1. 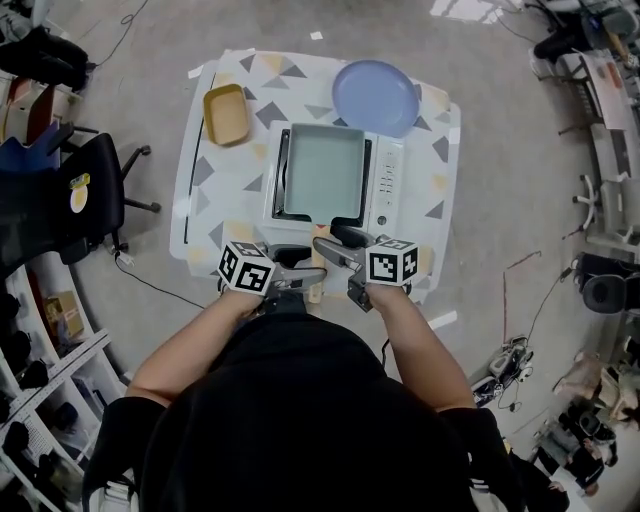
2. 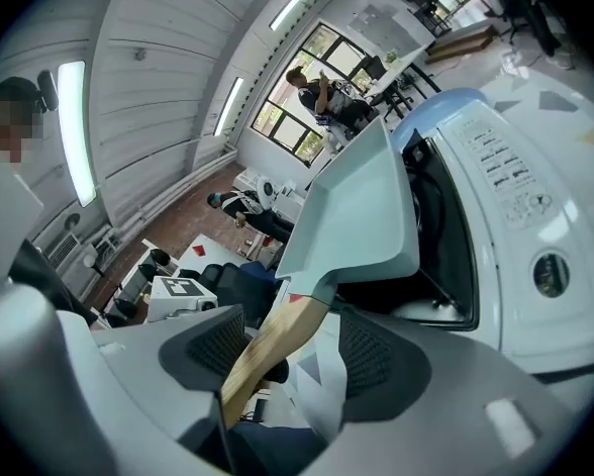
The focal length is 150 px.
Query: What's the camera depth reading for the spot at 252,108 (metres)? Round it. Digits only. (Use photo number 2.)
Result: 3.3
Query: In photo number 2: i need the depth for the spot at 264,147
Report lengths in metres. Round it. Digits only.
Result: 3.9
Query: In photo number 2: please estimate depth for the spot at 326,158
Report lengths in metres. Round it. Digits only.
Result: 3.9
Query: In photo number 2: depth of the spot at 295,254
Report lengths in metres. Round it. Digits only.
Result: 0.2
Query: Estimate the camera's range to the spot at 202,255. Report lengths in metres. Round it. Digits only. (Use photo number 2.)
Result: 1.7
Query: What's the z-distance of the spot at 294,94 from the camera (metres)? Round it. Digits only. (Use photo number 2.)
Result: 3.0
